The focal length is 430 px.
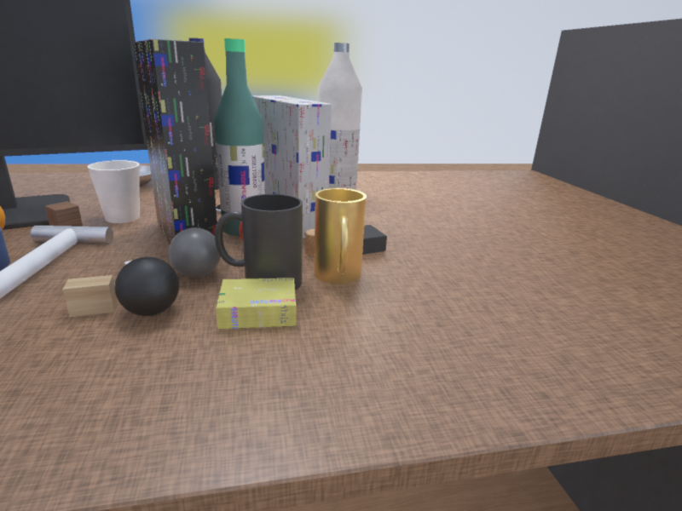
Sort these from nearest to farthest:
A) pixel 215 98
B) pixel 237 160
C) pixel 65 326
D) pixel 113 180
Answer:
pixel 65 326
pixel 237 160
pixel 113 180
pixel 215 98

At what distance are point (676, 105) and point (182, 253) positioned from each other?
0.994 metres

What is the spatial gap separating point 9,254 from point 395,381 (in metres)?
0.590

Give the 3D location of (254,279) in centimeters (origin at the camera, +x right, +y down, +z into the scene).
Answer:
(-10.5, 3.0, 52.8)

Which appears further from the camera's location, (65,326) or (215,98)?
(215,98)

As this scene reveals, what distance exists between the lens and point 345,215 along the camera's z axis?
549 mm

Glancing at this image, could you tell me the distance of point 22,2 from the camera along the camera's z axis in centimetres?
68.4

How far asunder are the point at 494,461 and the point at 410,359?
12.3 cm

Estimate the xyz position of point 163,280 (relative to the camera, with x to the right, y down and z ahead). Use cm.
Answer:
(-19.3, 2.7, 47.1)

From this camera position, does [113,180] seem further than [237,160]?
Yes

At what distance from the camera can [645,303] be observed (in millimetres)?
573

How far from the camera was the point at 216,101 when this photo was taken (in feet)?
3.037

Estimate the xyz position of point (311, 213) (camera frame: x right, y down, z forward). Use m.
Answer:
(-0.049, -0.071, 0.727)

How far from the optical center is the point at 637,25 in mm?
965

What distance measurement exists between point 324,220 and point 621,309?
1.301 ft

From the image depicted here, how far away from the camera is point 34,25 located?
0.701 meters

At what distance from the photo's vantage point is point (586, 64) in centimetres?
111.4

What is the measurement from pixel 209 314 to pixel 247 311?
6.1 centimetres

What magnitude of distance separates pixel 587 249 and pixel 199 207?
2.094 feet

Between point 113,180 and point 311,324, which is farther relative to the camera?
point 113,180

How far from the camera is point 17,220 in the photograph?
28.82 inches

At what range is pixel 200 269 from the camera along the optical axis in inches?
22.05

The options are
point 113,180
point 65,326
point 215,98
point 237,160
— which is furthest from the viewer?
point 215,98
